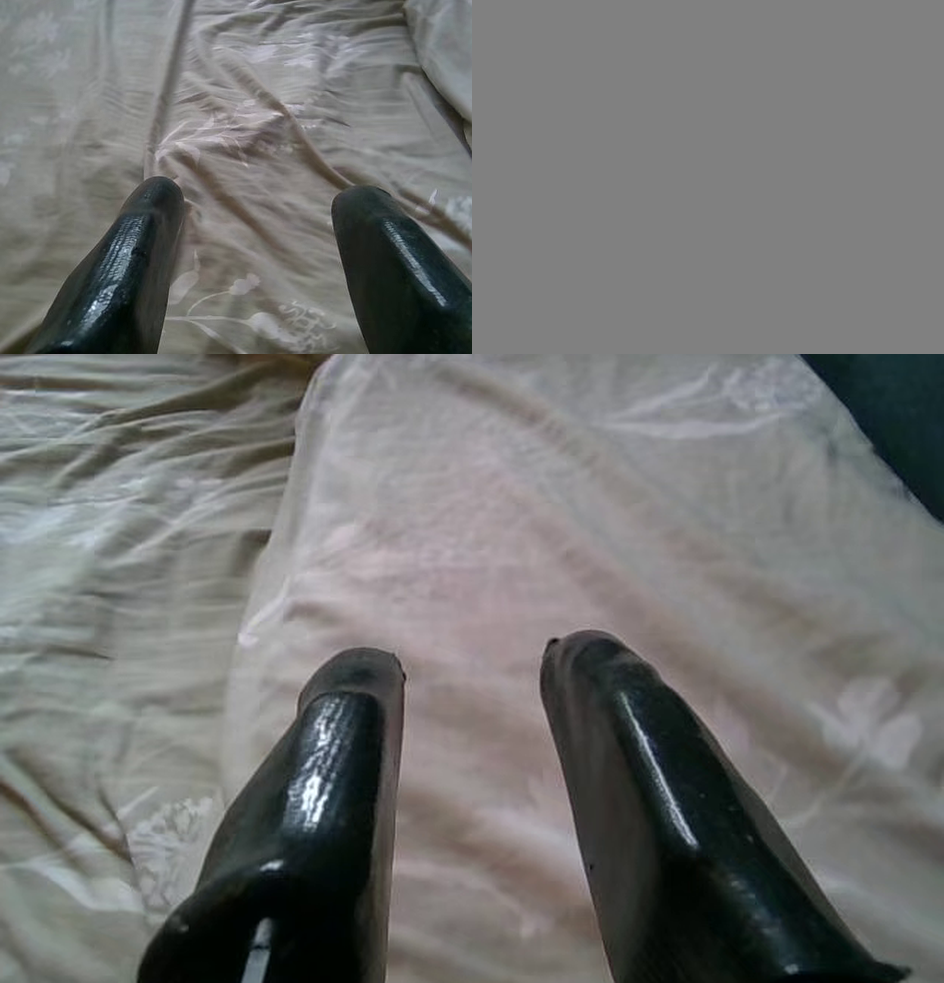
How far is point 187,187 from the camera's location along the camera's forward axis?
1.107 feet

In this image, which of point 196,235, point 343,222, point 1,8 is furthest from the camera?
point 1,8

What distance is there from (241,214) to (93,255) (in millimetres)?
263

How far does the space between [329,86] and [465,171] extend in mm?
191

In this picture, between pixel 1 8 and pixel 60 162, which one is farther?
pixel 1 8

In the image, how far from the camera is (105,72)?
0.459 m

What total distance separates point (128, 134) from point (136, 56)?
16.0 cm

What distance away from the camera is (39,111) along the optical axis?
16.35 inches

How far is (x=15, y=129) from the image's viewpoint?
15.62 inches

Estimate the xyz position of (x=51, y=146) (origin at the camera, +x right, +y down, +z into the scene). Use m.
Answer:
(-0.214, -0.035, 0.378)

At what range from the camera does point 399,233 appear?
0.069 metres

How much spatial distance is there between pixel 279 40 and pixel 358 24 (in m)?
0.137

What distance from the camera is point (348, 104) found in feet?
1.389

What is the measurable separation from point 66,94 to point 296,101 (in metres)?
0.302

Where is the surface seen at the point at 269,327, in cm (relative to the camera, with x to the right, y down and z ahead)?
(2.6, 12.1, 26.2)

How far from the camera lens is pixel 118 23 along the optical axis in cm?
53.1

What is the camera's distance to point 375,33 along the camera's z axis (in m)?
0.516

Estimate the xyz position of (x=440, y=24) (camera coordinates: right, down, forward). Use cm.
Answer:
(26.8, -20.0, 43.2)

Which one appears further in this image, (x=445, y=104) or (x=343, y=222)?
(x=445, y=104)

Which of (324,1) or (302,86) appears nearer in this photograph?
(302,86)

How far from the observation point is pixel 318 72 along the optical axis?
0.461m

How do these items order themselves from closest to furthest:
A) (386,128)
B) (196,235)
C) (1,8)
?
(196,235) < (386,128) < (1,8)

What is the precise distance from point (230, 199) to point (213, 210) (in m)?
0.022
